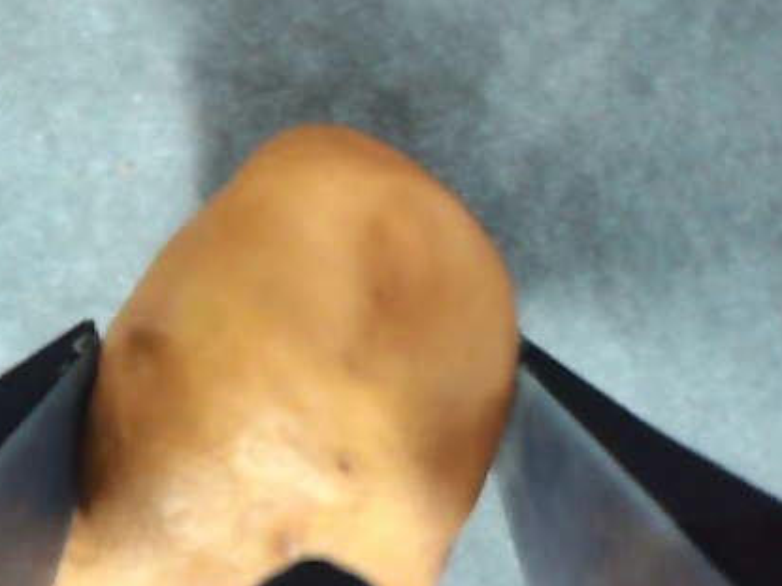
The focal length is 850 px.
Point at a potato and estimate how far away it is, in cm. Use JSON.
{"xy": [308, 379], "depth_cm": 8.9}
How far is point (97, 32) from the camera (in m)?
0.16
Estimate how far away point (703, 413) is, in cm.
14.3
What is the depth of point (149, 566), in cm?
9.6
